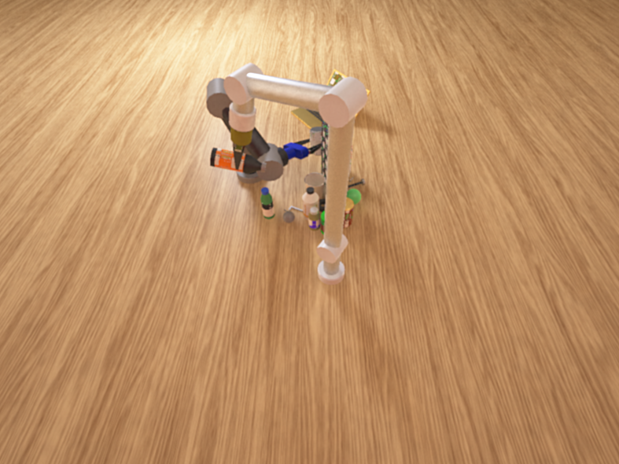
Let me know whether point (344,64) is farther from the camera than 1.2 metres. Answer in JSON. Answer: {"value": true}
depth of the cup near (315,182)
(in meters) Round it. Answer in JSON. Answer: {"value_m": 1.5}
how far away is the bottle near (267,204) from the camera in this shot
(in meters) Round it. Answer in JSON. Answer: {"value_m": 1.3}
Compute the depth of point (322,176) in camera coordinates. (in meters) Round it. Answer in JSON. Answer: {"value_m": 1.4}
